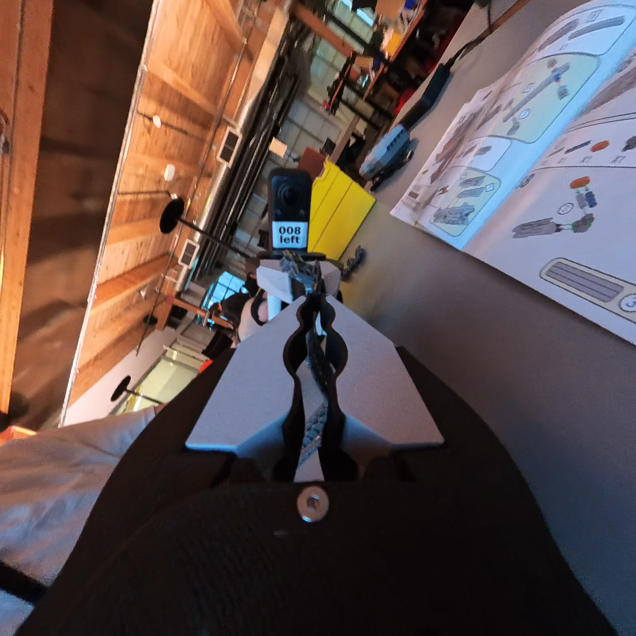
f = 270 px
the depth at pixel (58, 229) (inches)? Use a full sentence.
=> The distance between the lens and pixel (58, 229) is 116.5 inches.
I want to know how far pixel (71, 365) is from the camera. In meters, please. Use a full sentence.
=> The estimated depth of pixel (71, 365) from the camera is 3.894 meters.
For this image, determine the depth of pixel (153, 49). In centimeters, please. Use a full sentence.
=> In camera coordinates, pixel (153, 49) has a depth of 329.8 centimeters.
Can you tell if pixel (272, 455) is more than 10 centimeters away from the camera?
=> no
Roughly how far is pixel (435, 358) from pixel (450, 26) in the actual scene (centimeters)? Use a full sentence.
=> Pixel (450, 26) lies at a distance from pixel (435, 358) of about 387.9 centimeters.
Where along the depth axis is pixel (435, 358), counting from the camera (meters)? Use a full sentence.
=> The camera is separated from pixel (435, 358) by 0.148 meters.
